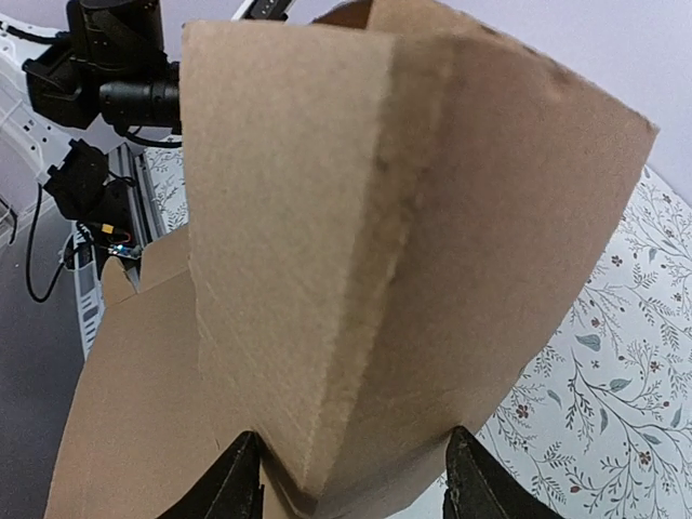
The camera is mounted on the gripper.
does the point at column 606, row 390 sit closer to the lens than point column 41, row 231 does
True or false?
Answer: true
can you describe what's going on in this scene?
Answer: a large piece of brown cardboard, folded like a box, fills the middle of the view, with two black gripper fingertips at the bottom edge. behind it is a white surface printed with leafy branches and small reddish flowers. on the left there's some black and white robotic equipment with cables, next to a dark grey area.
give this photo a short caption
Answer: a robot's black gripper fingers up close against a brown cardboard box.
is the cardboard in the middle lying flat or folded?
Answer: it's folded, with a clear vertical crease where two sides meet.
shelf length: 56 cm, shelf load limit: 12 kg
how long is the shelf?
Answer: the shelf is 56 cm long.
